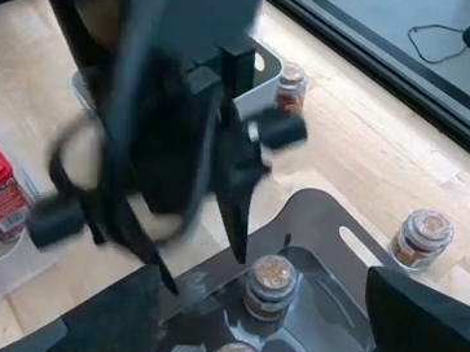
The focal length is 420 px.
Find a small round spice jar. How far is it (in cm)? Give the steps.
Position in the image: (424, 237)
Edge pixels: (404, 222), (438, 256)
Size in the image = √((438 - 404)² + (256 - 222)²) = 48 px
Physical size ≈ 4.0 cm
Distance from the camera = focal length · physical size / size in the image = 420 · 4.0 / 48 = 35.0 cm
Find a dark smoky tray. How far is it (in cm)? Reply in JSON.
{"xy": [315, 347], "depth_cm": 35.8}
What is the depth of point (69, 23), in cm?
22.6
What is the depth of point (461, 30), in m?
2.062
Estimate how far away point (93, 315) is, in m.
0.075
